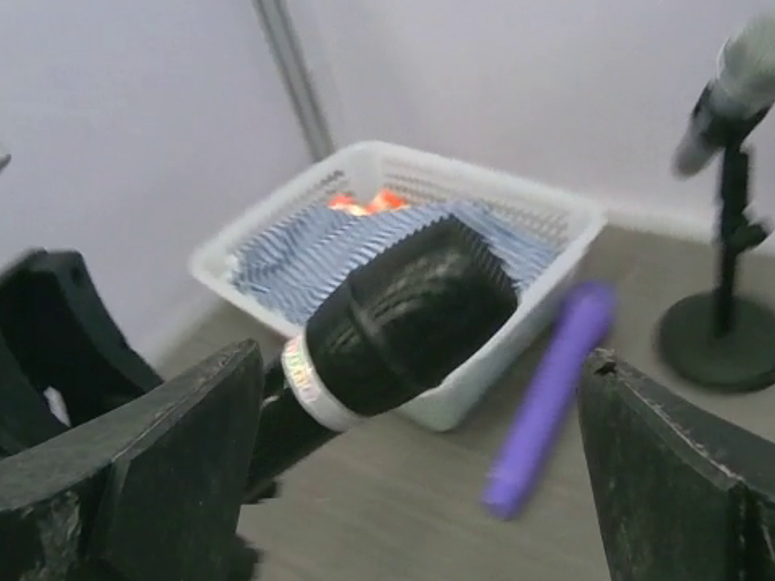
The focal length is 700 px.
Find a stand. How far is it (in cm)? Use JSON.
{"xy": [723, 344], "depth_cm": 59.1}
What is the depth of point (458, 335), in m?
0.210
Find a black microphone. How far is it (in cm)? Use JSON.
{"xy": [412, 312], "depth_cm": 20.4}
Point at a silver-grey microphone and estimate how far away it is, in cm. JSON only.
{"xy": [766, 52], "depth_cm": 39.0}
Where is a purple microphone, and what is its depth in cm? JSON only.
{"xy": [589, 304], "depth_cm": 62.6}
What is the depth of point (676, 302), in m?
0.642
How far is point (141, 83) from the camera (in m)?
0.770
